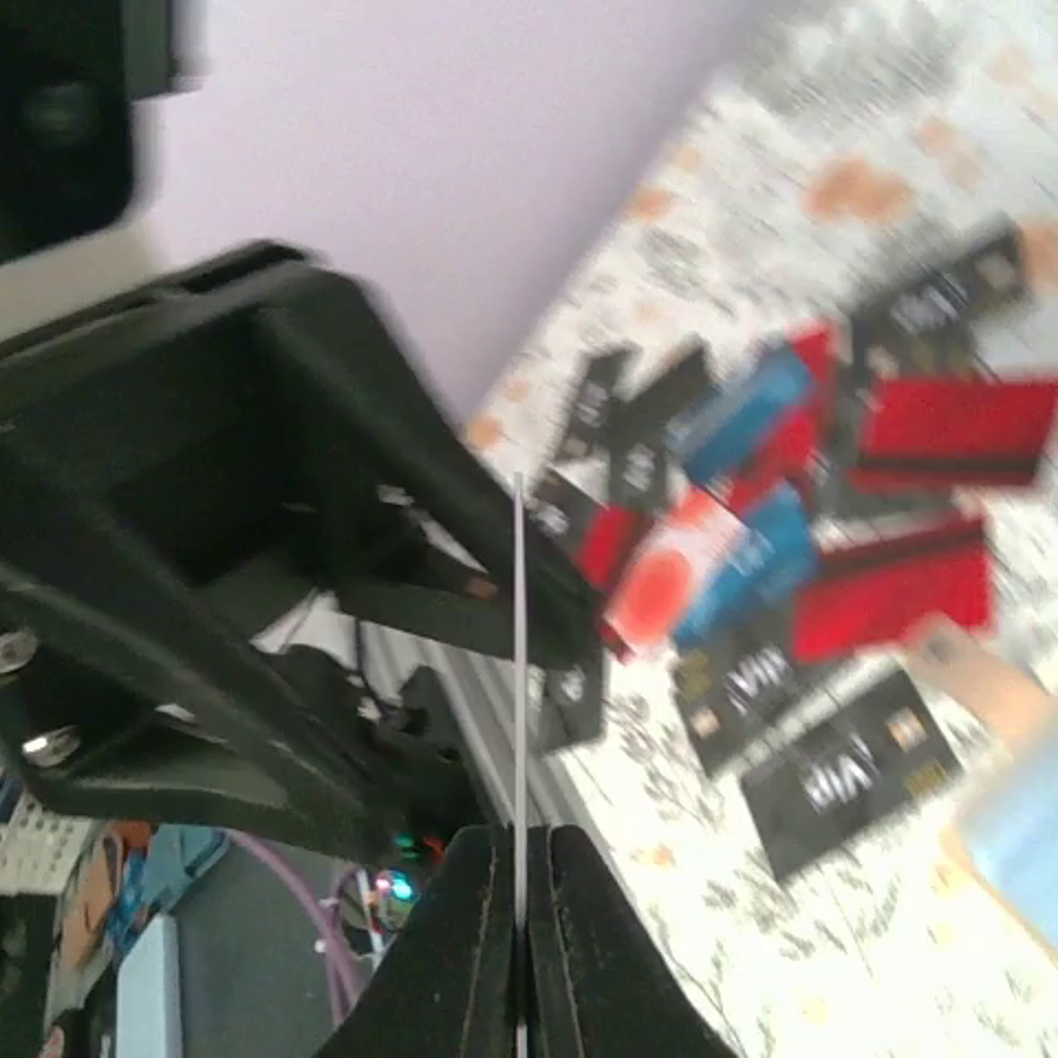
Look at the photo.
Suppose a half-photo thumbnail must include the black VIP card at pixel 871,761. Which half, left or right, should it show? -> Right
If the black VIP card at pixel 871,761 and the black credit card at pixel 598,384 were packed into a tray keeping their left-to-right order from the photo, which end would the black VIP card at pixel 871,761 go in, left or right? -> Right
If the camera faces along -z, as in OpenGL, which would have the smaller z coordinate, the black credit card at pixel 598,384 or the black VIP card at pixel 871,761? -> The black credit card
